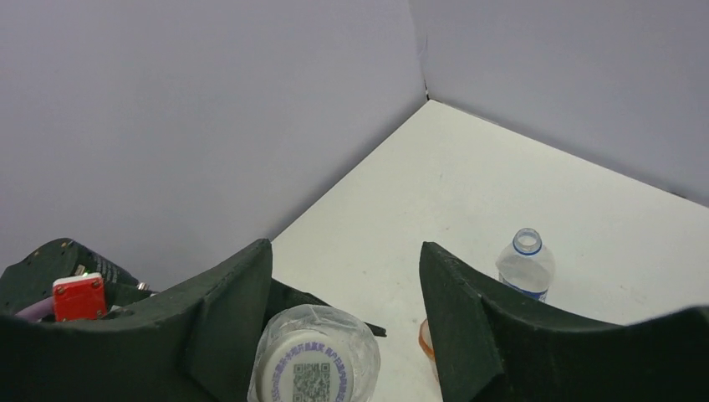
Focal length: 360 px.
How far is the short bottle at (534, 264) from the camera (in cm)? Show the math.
Actual size ≈ 6.3 cm
Endpoints: (504, 249), (554, 274)
Size in the image = sqrt((554 - 504)^2 + (274 - 249)^2) = 56 px
Depth = focal length * actual size / size in the image = 360 * 6.3 / 56 = 40.5 cm
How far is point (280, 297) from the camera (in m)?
0.24
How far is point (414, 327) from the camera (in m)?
0.61
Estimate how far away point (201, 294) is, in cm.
8.6
